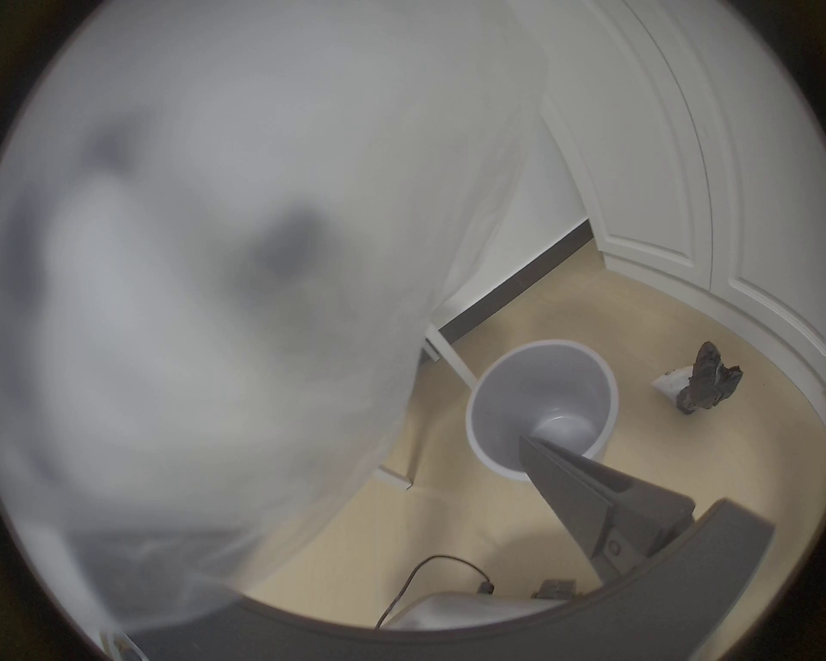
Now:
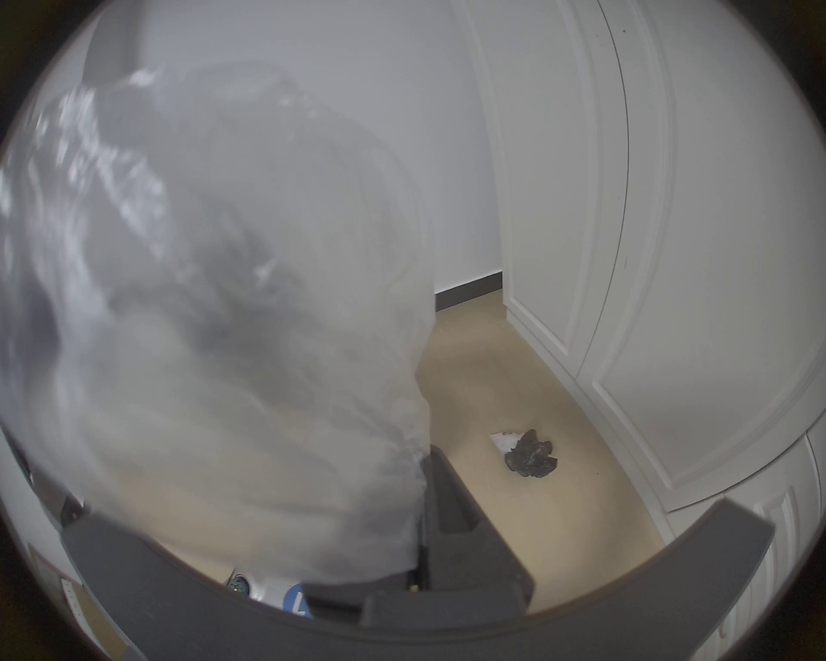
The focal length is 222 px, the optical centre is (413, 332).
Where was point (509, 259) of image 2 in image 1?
[592, 196]
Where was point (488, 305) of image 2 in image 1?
[582, 263]
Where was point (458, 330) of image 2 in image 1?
[562, 296]
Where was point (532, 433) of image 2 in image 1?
[708, 345]
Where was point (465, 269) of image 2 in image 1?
[544, 233]
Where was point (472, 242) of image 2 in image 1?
[541, 202]
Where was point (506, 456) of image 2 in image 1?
[680, 396]
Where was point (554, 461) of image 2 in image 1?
[738, 368]
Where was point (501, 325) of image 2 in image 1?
[604, 276]
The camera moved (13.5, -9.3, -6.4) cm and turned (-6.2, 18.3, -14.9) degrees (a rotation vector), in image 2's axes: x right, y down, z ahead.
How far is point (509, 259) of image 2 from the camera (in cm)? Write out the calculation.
Match in image 1: (592, 196)
Lens distortion: too large to triangulate
Depth ≈ 64.2 cm
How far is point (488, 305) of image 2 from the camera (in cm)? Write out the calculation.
Match in image 1: (582, 263)
Lens distortion: too large to triangulate
Depth ≈ 96.2 cm
